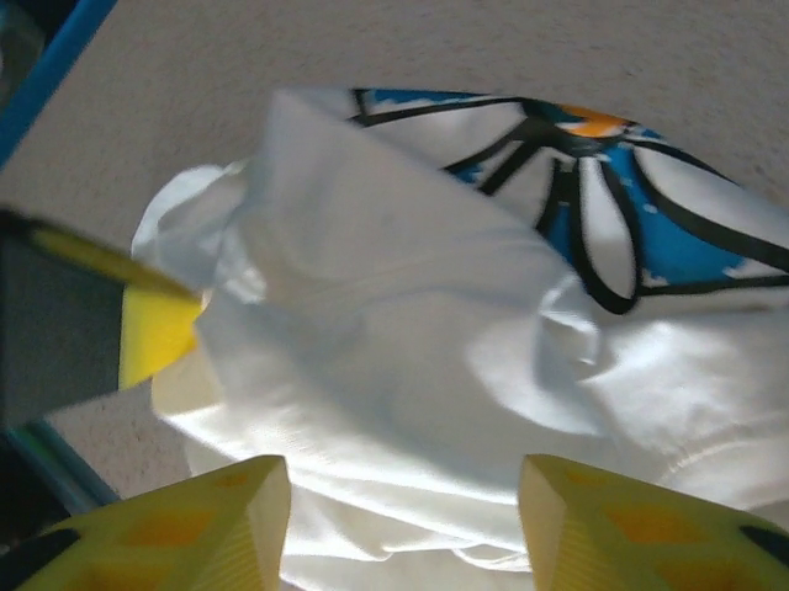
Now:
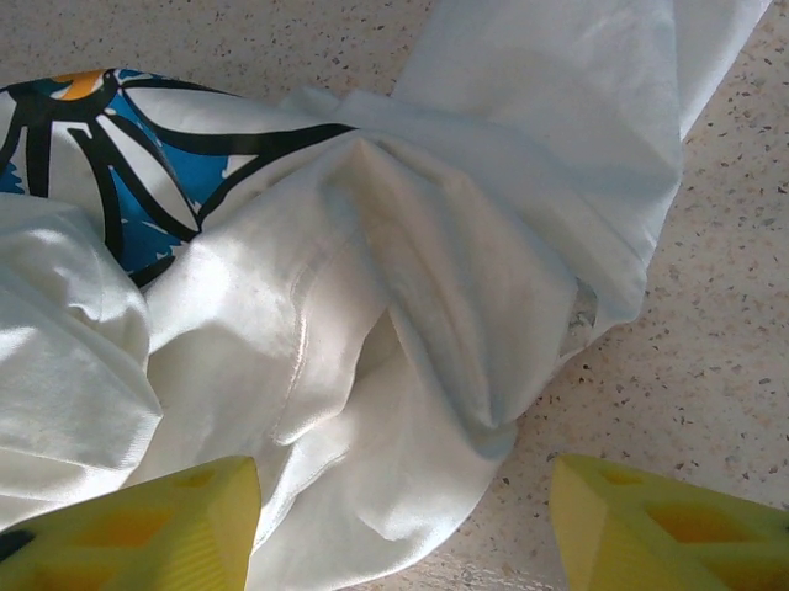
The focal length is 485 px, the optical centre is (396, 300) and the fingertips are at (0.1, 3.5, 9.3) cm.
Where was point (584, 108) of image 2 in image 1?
out of view
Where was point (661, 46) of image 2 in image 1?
out of view
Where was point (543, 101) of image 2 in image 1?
out of view
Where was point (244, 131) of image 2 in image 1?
[782, 244]
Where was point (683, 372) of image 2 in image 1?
out of view
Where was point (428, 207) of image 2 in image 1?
out of view
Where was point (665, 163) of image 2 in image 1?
out of view
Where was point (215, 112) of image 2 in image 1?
[751, 212]
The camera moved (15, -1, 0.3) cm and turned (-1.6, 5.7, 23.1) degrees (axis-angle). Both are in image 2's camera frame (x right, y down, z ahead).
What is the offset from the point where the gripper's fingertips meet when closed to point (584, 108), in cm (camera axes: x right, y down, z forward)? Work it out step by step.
In image 1: out of view, so can't triangulate
Depth ≈ 19.0 cm
Right of the camera ≈ 7.5 cm
Down from the camera ≈ -7.6 cm
From the fingertips = (right, down, depth) − fingertips = (7.5, -7.6, 19.0) − (0.1, 3.5, 9.3) = (7.4, -11.1, 9.7) cm
Would the fingertips close on that exact spot? no
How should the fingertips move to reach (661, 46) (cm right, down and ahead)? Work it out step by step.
In image 1: out of view, so can't triangulate
Depth ≈ 17.1 cm
Right of the camera ≈ 9.5 cm
Down from the camera ≈ -9.1 cm
From the fingertips = (right, down, depth) − fingertips = (9.5, -9.1, 17.1) − (0.1, 3.5, 9.3) = (9.4, -12.6, 7.8) cm
Would the fingertips close on that exact spot? no
